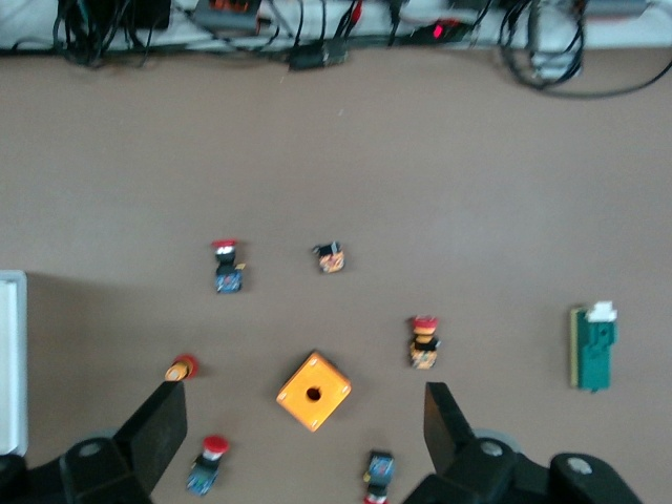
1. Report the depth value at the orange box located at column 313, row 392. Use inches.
22.7 inches
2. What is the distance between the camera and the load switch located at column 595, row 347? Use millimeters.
599 millimeters
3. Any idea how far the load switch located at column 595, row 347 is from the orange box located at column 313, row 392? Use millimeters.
422 millimeters
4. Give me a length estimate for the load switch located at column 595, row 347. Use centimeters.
13.3 centimeters
